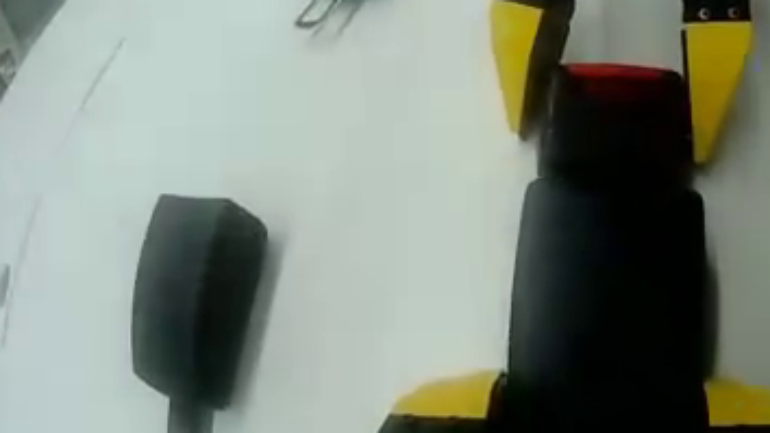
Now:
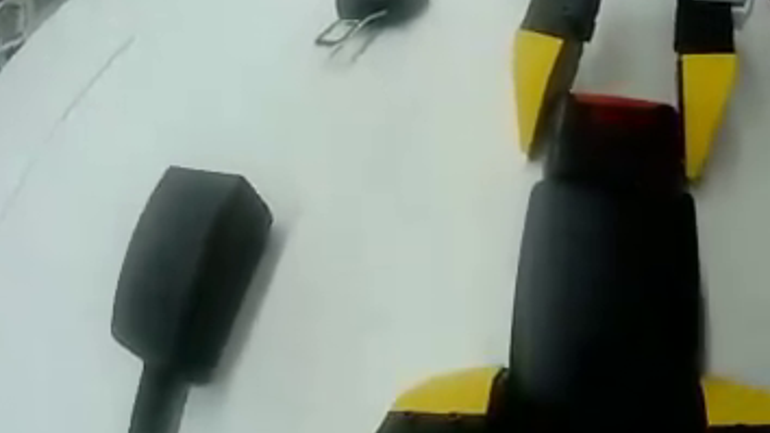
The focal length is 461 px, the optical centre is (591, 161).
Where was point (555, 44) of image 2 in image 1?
[535, 14]
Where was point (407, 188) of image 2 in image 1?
[398, 182]
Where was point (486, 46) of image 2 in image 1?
[474, 6]
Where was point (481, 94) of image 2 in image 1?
[471, 64]
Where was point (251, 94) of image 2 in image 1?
[238, 90]
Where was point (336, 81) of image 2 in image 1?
[319, 64]
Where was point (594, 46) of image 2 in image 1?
[588, 2]
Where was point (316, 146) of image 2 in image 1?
[305, 143]
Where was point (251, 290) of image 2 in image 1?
[256, 307]
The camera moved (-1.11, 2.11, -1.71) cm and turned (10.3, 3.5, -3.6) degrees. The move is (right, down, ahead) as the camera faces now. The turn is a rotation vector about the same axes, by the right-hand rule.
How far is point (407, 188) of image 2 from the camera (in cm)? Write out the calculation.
In image 1: (398, 182)
Lens distortion: too large to triangulate
Depth ~ 17.1 cm
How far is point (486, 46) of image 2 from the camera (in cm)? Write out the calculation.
In image 1: (474, 6)
Lens distortion: too large to triangulate
Depth ~ 24.6 cm
